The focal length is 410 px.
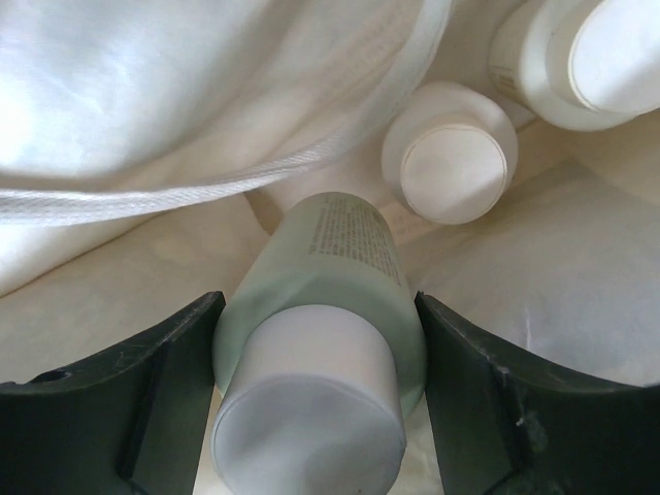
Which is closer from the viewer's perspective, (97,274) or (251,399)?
(251,399)

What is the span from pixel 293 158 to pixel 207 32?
80 mm

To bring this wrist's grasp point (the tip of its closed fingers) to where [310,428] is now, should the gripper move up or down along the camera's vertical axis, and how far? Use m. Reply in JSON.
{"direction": "down", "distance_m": 0.021}

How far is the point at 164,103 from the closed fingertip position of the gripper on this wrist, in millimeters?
100

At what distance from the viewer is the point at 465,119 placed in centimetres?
18.1

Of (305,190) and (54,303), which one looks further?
(305,190)

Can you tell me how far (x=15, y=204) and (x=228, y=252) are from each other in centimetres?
16.9

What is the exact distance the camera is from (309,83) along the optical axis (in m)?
0.273

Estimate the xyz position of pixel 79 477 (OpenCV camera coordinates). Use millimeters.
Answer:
(-41, 38, 68)

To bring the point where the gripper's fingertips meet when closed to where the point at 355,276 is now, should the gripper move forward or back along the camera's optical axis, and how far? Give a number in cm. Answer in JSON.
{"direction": "back", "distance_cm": 3.3}

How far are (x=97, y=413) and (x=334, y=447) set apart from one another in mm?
48

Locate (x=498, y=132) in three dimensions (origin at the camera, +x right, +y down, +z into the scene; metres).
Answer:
(0.081, -0.056, 0.188)

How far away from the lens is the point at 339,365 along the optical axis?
0.296ft

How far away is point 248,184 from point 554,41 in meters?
0.152

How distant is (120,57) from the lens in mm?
139

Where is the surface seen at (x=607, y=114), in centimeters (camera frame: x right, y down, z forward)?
(12.4, -6.0, 17.6)

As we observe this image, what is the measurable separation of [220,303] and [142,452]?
0.062 metres

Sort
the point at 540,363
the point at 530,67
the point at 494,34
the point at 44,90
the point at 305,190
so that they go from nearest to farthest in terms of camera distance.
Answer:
the point at 540,363, the point at 44,90, the point at 530,67, the point at 494,34, the point at 305,190

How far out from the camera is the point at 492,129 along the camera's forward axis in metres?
0.185

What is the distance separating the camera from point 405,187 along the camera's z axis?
19.3 centimetres

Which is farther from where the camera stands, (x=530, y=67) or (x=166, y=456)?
(x=530, y=67)

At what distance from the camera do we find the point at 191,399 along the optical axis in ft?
0.372

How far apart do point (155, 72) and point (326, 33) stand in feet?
0.413

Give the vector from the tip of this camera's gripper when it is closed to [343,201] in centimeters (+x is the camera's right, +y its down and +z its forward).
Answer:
(1.1, -4.2, 4.4)

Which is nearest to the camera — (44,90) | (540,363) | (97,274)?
(540,363)

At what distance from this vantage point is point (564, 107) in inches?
7.25

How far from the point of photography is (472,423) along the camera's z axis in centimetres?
8.8
